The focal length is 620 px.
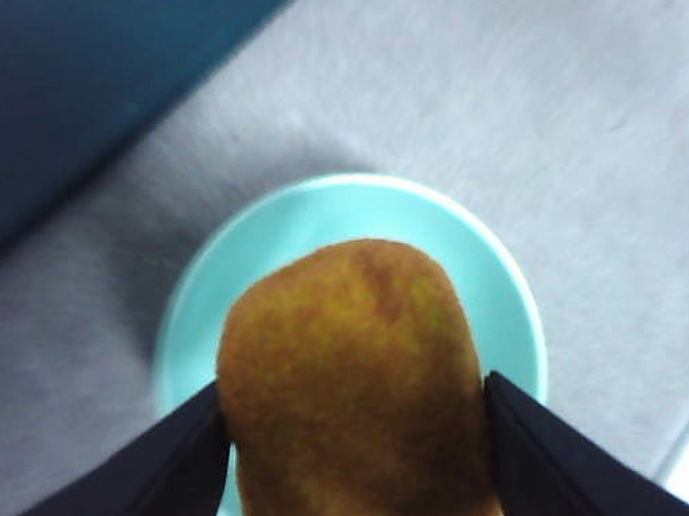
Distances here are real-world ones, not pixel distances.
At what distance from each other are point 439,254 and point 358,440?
13.1 centimetres

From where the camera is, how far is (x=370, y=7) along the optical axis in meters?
0.273

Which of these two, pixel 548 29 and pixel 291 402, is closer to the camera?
pixel 291 402

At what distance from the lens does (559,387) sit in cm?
26.1

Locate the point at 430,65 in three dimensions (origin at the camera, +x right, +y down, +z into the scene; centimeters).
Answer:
(3.8, -8.6, 27.4)

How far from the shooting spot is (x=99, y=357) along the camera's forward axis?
22.6 centimetres

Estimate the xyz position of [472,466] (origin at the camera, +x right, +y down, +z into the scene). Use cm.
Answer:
(2.2, 3.6, 10.6)

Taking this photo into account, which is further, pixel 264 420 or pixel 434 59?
pixel 434 59

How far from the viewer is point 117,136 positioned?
0.778 feet

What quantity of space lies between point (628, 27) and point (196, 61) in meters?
0.209

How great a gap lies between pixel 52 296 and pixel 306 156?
0.358 feet

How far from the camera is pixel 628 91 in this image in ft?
0.963

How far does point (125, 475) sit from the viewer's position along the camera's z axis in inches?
3.39

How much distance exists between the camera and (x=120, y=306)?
231mm

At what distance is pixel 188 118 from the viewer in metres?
0.248

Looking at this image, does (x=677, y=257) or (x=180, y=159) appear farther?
(x=677, y=257)

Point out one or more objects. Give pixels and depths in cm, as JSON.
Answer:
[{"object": "bowl", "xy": [514, 311], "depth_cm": 21.3}, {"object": "golden oval fruit", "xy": [351, 399], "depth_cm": 10.2}]

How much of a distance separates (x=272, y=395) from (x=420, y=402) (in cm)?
2.5
